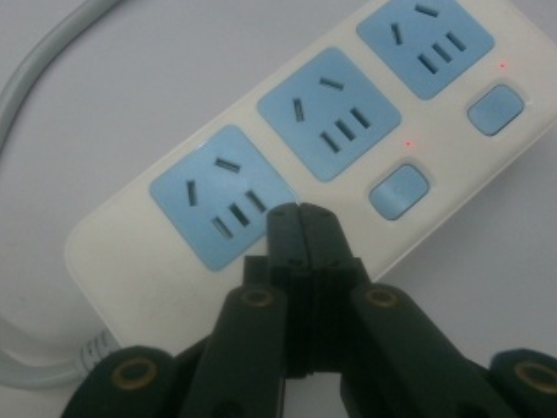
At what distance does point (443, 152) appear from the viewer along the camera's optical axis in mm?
119

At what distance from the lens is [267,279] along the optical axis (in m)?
0.081

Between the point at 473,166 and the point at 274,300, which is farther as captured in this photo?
the point at 473,166

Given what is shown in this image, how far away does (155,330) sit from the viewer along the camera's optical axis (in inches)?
4.18

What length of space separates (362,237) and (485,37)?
7.8cm

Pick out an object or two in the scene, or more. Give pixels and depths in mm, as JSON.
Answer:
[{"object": "power strip", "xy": [341, 131], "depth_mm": 119}]

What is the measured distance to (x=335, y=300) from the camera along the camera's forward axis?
7.7 cm

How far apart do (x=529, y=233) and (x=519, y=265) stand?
1.3cm

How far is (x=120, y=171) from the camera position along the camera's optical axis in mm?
145

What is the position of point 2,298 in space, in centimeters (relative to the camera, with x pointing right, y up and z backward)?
(-10.1, -3.3, -13.5)

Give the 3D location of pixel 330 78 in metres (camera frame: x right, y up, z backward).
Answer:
(0.016, 0.041, -0.122)

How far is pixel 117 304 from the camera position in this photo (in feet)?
0.352

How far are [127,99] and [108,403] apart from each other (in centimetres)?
12.8

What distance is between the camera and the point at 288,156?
11.7 cm

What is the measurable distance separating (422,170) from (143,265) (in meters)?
0.088

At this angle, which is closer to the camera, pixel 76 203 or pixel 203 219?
pixel 203 219

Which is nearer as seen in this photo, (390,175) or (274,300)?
(274,300)

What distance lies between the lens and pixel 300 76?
0.401ft
